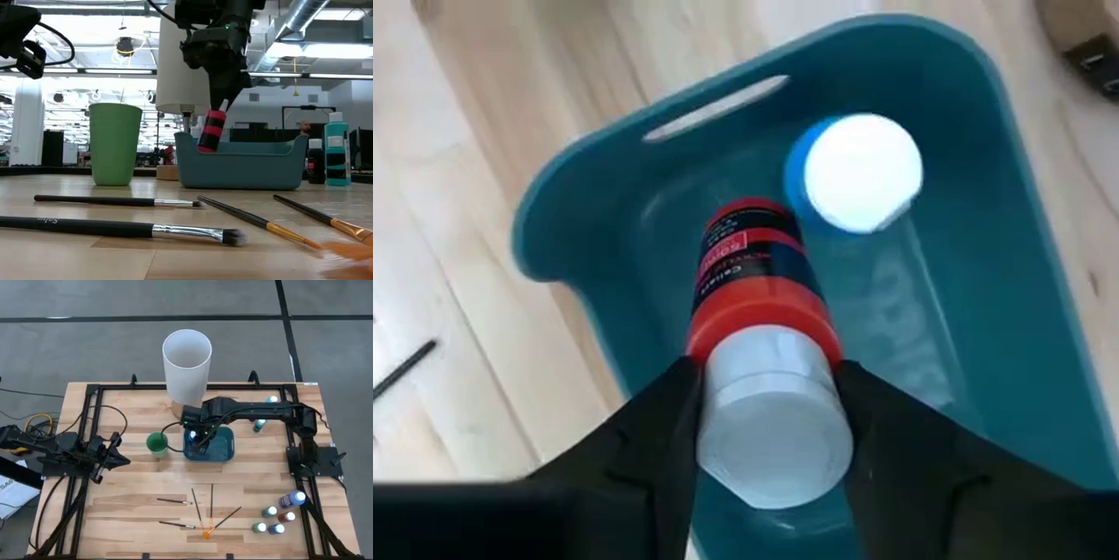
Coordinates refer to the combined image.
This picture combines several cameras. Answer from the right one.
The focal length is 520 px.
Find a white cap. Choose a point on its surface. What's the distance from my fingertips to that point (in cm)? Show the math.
Where the fingertips would meet: at (770, 380), depth: about 10.9 cm
White cap: at (856, 170), depth: about 11.4 cm
Ahead = object depth - fingertip depth = 11.4 - 10.9 = 0.5 cm
Right of the fingertips: about 1.9 cm
Down from the fingertips: about -4.5 cm
Straight-line distance = sqrt(ahead^2 + right^2 + down^2) = sqrt(0.5^2 + 1.9^2 + (-4.5)^2) = 4.9 cm
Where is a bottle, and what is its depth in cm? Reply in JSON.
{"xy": [751, 297], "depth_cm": 10.6}
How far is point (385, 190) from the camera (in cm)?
23.5
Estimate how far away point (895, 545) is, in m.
0.07
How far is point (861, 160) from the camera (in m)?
0.11
